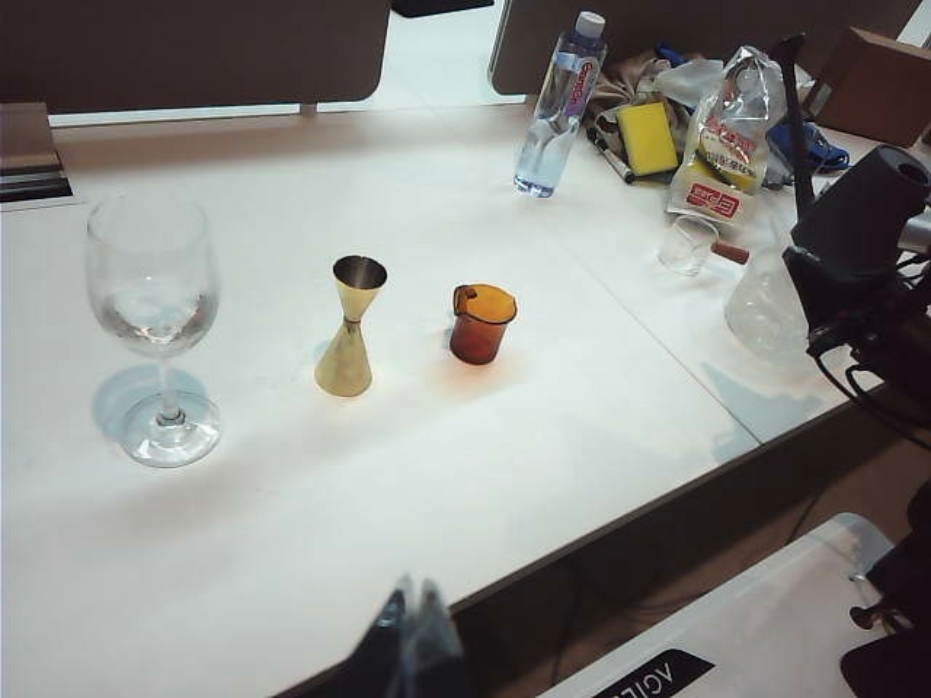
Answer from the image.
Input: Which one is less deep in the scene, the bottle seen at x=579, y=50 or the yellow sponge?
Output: The bottle.
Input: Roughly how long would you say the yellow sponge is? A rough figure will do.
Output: 10 cm.
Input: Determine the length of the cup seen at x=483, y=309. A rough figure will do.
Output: 8 cm.
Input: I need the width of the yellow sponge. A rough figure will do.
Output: 7 cm.
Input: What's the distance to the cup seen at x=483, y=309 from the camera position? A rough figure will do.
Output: 66 cm.
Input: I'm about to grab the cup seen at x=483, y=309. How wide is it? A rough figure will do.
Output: 5 cm.
